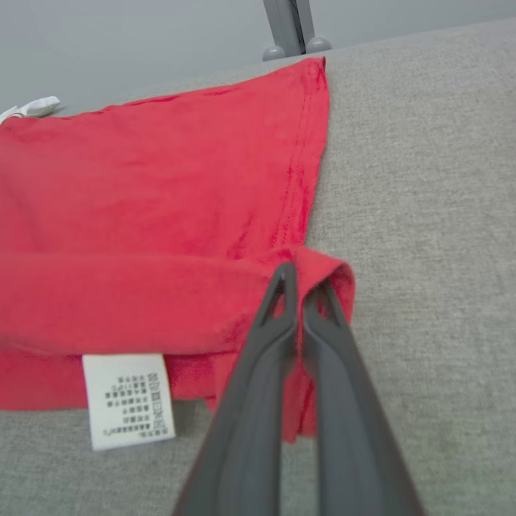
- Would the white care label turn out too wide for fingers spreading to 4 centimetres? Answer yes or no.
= no
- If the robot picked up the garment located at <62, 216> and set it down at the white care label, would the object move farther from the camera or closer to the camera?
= closer
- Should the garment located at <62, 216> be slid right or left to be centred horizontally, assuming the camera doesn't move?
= right
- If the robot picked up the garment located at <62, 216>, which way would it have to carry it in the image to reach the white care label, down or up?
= down
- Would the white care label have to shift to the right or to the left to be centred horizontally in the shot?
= right
